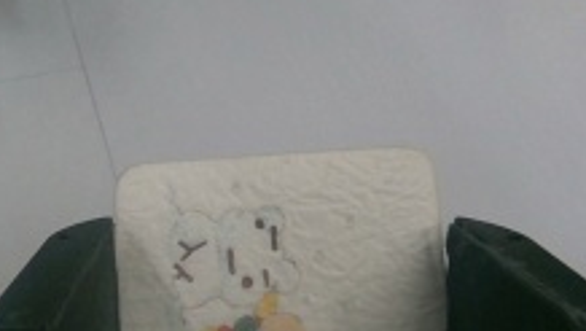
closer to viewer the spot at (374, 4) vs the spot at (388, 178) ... The spot at (388, 178).
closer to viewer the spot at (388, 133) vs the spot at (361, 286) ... The spot at (361, 286).
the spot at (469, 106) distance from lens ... 29.4 centimeters.
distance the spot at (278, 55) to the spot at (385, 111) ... 6.0 centimeters.
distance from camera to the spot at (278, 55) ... 29.5 centimeters.
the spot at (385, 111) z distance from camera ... 28.2 centimeters.
